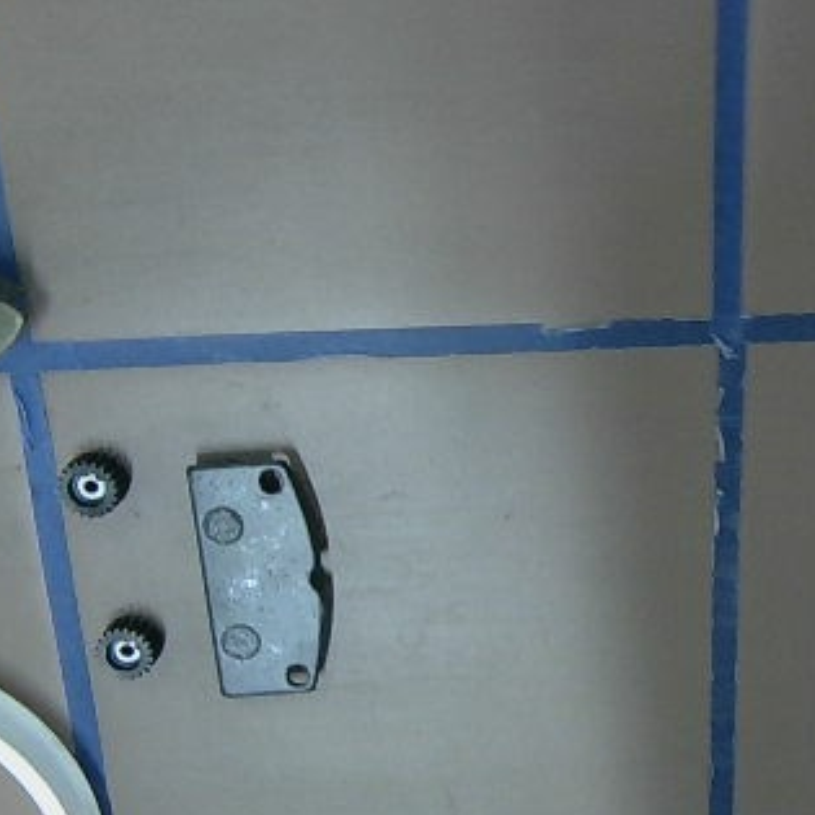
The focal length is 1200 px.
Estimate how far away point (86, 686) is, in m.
0.448
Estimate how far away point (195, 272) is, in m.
0.399
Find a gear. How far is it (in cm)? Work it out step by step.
Pixel: (97, 479)
Edges: (71, 506), (119, 458)
Size in the image = √((119 - 71)² + (506 - 458)²) = 68 px
True size ≈ 2.4 cm
Distance from the camera = focal length · true size / size in the image = 1200 · 2.4 / 68 = 42.4 cm
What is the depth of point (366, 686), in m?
0.450
